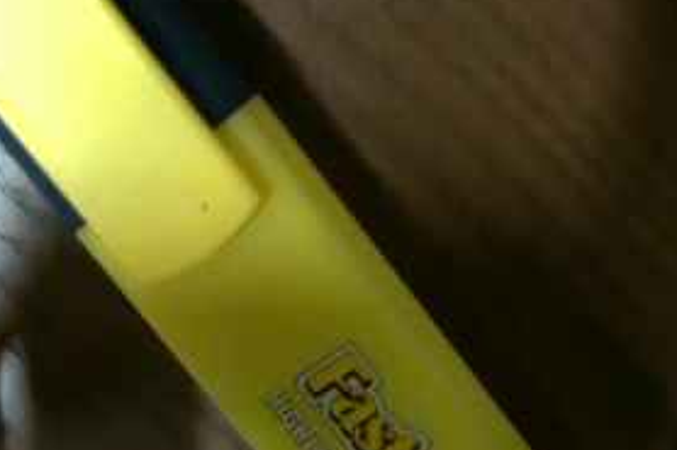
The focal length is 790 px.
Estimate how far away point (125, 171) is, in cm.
7.8
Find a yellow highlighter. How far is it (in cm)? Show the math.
Location: (169, 166)
Edge pixels: (169, 343), (343, 206)
Apparent size = √((343 - 169)² + (343 - 206)²) = 221 px
True size ≈ 2.3 cm
Depth = focal length × true size / apparent size = 790 × 2.3 / 221 = 8.2 cm
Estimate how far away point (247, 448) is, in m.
0.10
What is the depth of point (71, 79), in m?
0.08
